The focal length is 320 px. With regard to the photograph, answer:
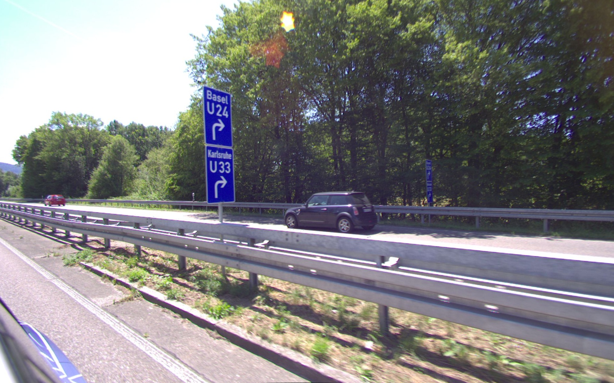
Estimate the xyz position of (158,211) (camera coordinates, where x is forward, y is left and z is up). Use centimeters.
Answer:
(2778, 1251, -176)

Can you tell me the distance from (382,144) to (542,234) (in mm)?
10867

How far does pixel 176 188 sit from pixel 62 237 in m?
18.5

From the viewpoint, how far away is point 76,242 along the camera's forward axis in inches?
392

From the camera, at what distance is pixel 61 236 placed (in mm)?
11541

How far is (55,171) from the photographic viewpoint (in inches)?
2541

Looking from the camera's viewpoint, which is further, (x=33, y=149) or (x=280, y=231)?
(x=33, y=149)

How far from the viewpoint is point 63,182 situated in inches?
2433

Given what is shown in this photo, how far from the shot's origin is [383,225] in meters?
9.67

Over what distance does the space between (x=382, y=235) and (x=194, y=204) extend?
2282 centimetres

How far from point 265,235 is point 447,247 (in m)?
5.83

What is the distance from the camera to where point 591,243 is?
8330 millimetres

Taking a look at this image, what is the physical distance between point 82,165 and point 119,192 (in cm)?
1975

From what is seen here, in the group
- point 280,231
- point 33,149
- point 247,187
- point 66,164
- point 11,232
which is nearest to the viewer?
point 280,231

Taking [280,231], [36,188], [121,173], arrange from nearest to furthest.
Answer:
1. [280,231]
2. [121,173]
3. [36,188]

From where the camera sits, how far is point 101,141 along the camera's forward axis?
202ft

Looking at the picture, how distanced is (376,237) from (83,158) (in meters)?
73.0

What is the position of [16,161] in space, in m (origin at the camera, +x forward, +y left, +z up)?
(75.34, 67.56, 6.53)

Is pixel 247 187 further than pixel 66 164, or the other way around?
pixel 66 164

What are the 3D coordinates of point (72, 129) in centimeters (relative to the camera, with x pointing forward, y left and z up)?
(5782, 4170, 1078)

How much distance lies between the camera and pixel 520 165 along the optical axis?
14.7 metres

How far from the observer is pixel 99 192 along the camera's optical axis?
1906 inches

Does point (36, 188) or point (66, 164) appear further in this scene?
point (36, 188)
